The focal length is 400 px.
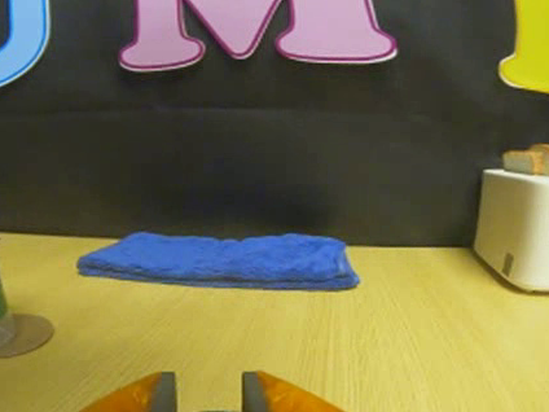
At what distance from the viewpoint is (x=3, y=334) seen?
26.0 centimetres

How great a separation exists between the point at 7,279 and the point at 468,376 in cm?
53.1

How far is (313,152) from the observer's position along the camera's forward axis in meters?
0.553

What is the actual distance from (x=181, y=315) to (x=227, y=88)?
0.346 meters

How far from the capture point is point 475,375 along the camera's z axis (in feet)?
0.804

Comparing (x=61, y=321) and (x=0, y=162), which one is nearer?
(x=61, y=321)

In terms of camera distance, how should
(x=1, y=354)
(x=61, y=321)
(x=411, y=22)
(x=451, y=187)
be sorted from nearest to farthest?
(x=1, y=354), (x=61, y=321), (x=411, y=22), (x=451, y=187)

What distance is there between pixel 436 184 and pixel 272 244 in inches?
10.80

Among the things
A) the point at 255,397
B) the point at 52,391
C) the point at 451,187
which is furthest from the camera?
the point at 451,187

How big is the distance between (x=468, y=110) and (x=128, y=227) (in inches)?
22.99

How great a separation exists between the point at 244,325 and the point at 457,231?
0.419 meters

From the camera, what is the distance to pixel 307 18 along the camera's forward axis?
0.472m

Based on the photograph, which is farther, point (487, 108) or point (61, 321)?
point (487, 108)

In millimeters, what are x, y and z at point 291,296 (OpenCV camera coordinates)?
(21, 111, 424)

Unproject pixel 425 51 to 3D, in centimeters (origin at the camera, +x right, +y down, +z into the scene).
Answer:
(22.6, -25.4, 48.2)

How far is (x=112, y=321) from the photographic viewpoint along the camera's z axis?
33.5cm

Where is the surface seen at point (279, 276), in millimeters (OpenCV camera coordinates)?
(6, 91, 448)

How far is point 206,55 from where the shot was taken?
499 millimetres

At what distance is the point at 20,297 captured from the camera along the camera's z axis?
36.5 cm

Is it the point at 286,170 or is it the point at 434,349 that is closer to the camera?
the point at 434,349

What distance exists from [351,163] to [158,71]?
31.0 centimetres

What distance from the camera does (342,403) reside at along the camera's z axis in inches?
8.82

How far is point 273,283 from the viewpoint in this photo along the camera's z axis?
0.446 meters
